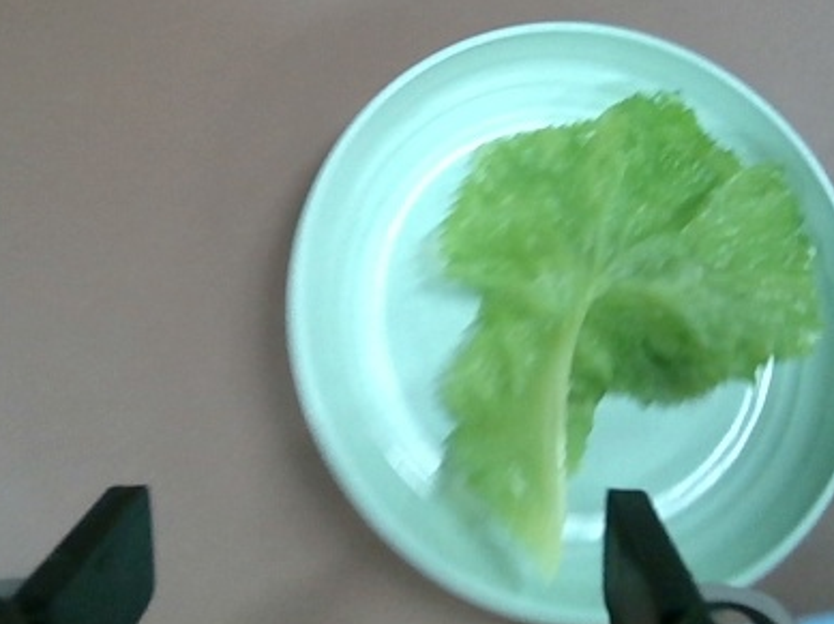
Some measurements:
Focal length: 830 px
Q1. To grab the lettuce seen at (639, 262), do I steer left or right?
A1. Confirmed: right.

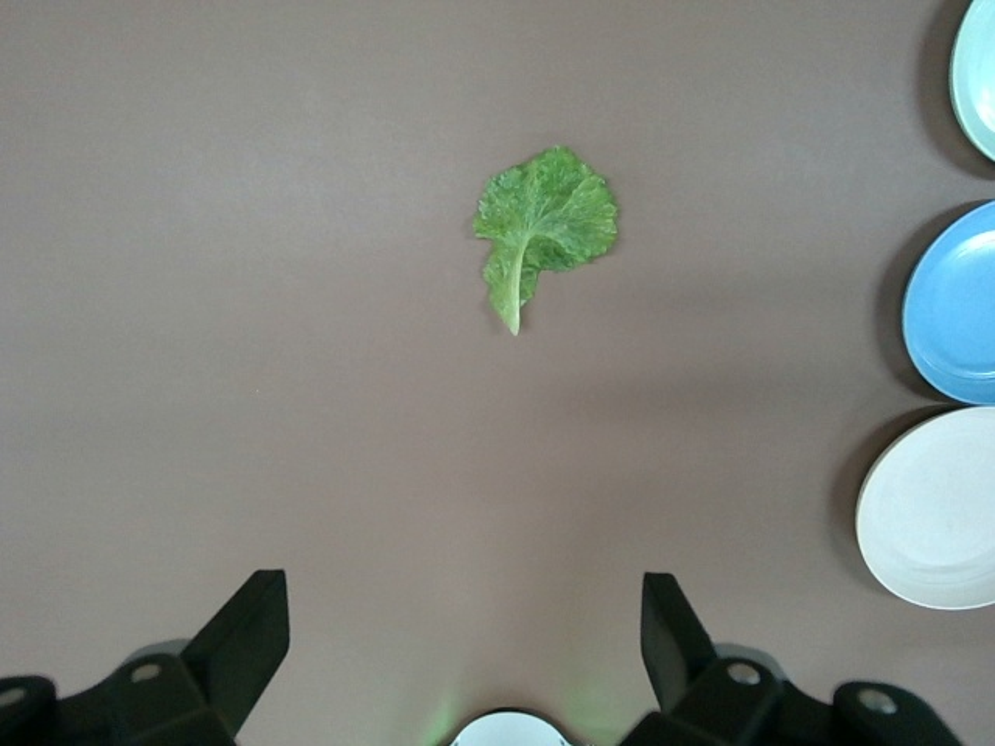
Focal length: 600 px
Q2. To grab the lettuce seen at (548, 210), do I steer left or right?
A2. Confirmed: right.

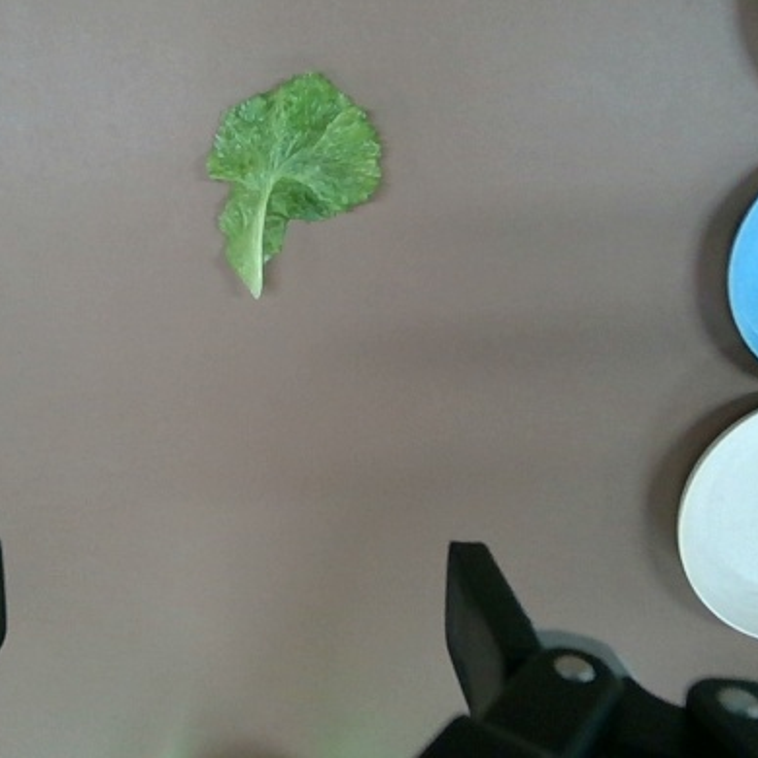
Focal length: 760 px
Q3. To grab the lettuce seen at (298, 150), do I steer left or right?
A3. Confirmed: right.

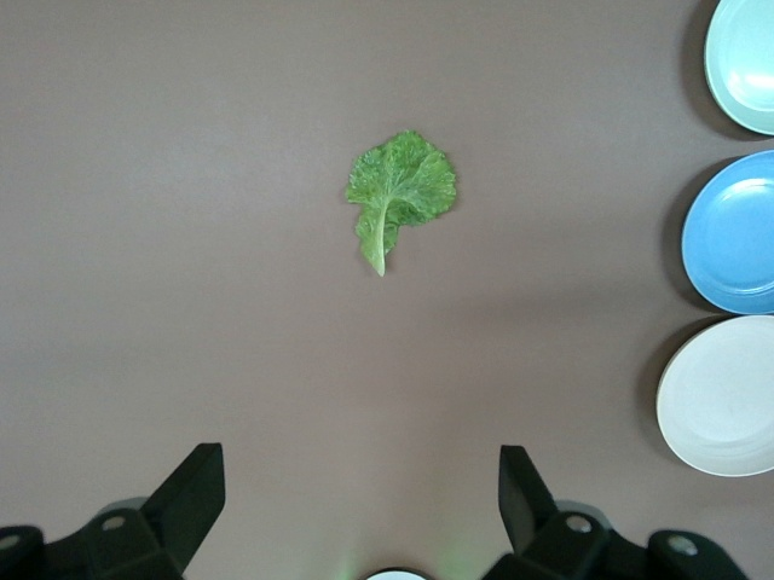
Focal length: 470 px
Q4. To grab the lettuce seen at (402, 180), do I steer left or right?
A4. Confirmed: right.

